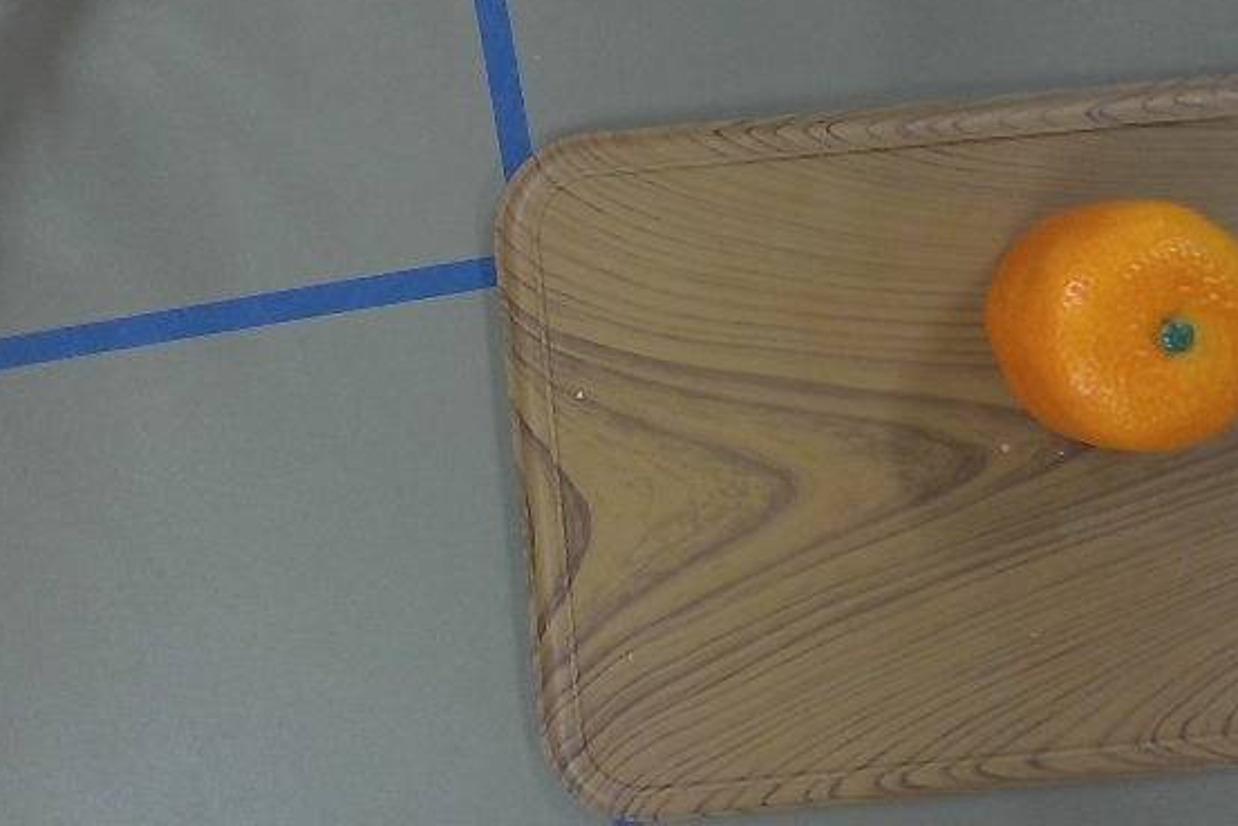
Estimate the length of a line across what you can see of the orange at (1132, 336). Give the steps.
Real size ~ 6.7 cm
Endpoints: (1132, 202), (1132, 448)
Size in the image = 448 - 202 = 246 px
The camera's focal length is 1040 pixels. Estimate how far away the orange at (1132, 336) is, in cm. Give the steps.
Depth = focal length * real size / size in the image = 1040 * 6.7 / 246 = 28.3 cm
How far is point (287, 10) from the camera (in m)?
0.339
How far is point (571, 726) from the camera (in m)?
0.331
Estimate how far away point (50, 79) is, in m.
0.340
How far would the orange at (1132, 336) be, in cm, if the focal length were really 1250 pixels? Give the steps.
Depth = focal length * real size / size in the image = 1250 * 6.7 / 246 = 34.0 cm
